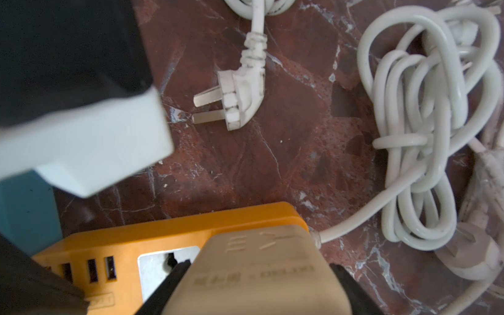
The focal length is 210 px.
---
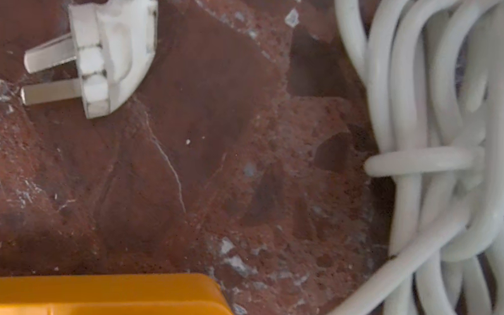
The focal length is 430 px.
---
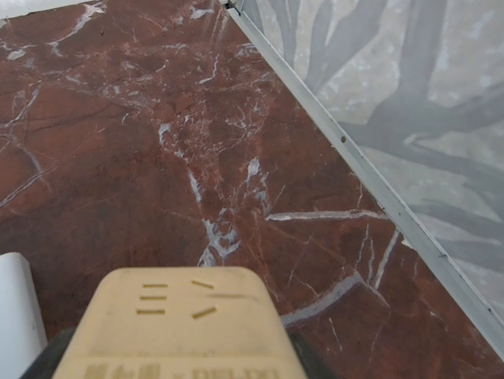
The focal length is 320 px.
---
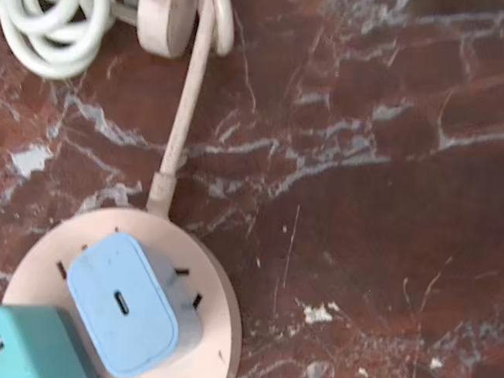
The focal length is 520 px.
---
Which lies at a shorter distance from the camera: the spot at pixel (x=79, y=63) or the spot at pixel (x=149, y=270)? The spot at pixel (x=149, y=270) is nearer.
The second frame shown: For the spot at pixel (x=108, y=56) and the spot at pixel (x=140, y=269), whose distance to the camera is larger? Probably the spot at pixel (x=140, y=269).
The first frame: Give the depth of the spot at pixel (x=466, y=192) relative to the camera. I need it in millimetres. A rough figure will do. 175 mm.
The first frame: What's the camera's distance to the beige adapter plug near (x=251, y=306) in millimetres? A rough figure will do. The depth is 63 mm.
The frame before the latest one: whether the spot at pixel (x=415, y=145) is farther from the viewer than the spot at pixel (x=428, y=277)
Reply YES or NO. YES
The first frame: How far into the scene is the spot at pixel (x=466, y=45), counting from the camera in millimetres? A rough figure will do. Around 133 mm.
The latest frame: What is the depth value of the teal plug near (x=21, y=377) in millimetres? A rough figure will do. The teal plug near (x=21, y=377) sits about 162 mm away.
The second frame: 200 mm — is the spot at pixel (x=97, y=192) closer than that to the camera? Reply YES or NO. YES
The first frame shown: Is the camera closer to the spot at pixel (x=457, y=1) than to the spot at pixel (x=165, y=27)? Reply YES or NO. NO
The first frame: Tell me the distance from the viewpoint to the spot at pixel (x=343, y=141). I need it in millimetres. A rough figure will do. It's about 162 mm away.
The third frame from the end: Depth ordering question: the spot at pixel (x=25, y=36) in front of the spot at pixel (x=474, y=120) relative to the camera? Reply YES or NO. YES
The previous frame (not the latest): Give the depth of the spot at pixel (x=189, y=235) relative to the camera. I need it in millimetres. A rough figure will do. The depth is 181 mm.
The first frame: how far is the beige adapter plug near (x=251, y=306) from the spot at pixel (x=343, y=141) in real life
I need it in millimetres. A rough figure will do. Estimated: 135 mm.
